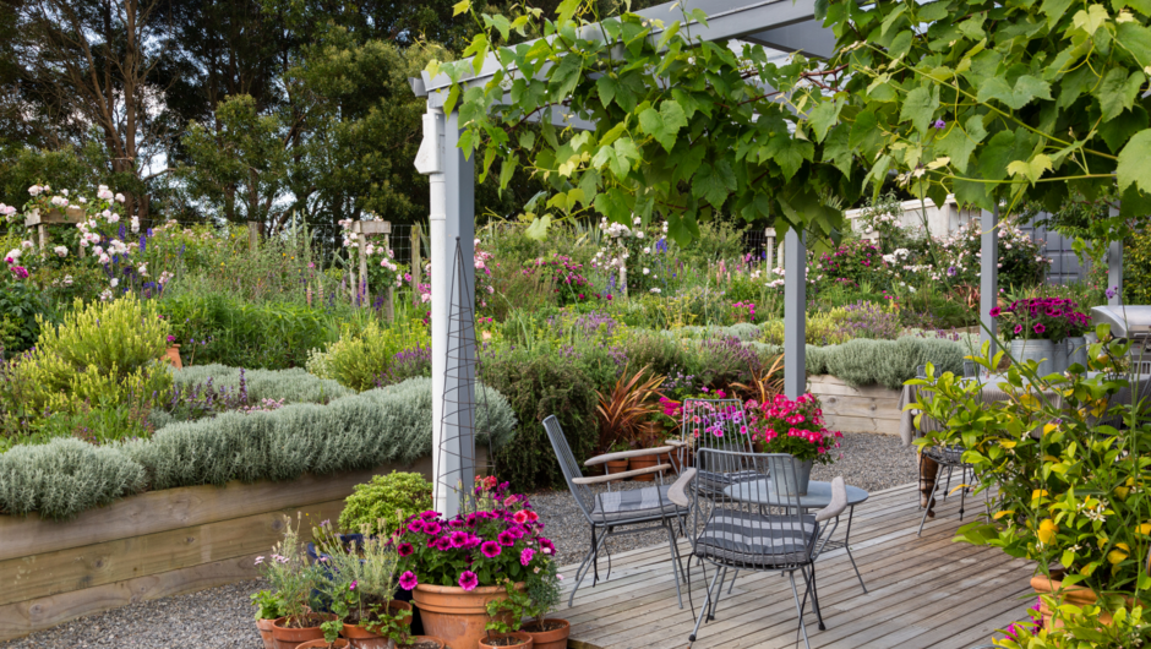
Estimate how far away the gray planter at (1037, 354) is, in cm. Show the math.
Endpoints: (1010, 353), (1054, 353)
Real size ≈ 25.3 cm
Size in the image = 1054 - 1010 = 44 px
Focal length ≈ 810 px
Depth = focal length * real size / size in the image = 810 * 25.3 / 44 = 465.8 cm
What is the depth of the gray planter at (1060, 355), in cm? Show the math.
Endpoints: (1061, 340), (1061, 372)
Real size ≈ 19.0 cm
Size in the image = 372 - 340 = 32 px
Depth = focal length * real size / size in the image = 810 * 19.0 / 32 = 480.9 cm
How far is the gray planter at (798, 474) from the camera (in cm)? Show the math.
Endpoints: (789, 457), (789, 495)
Real size ≈ 16.8 cm
Size in the image = 495 - 457 = 38 px
Depth = focal length * real size / size in the image = 810 * 16.8 / 38 = 358.1 cm
